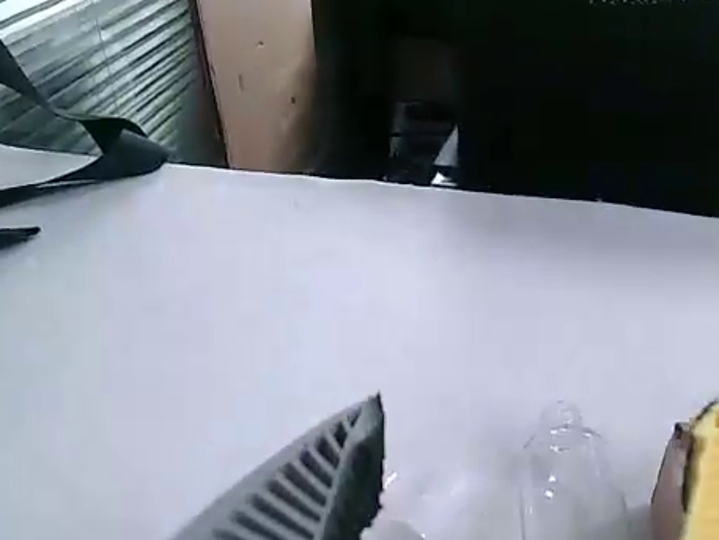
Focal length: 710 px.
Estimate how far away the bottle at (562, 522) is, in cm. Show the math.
Physical size ≈ 4.2 cm
Edges: (523, 524), (628, 519)
Size in pixels = √((628 − 523)² + (524 − 519)²) = 105 px
Depth = focal length × physical size / size in pixels = 710 × 4.2 / 105 = 28.4 cm
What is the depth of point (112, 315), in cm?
33.2
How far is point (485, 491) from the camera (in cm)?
28.0
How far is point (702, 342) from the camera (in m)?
0.345
